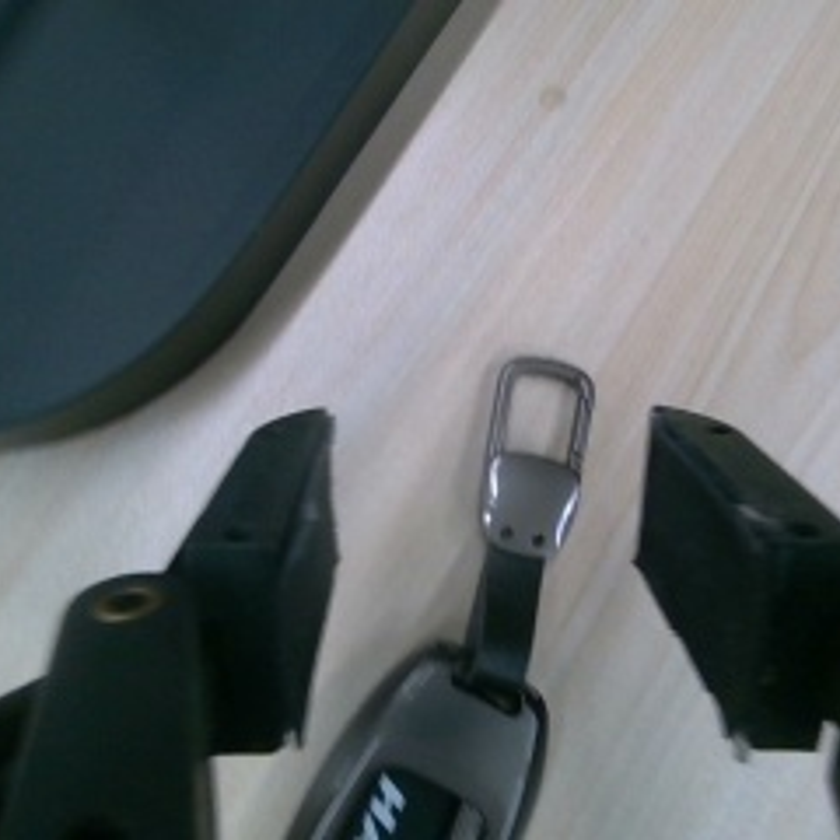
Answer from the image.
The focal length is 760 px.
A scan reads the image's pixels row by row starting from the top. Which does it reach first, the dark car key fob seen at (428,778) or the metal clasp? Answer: the metal clasp
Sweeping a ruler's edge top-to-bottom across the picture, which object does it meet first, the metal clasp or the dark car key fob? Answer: the metal clasp
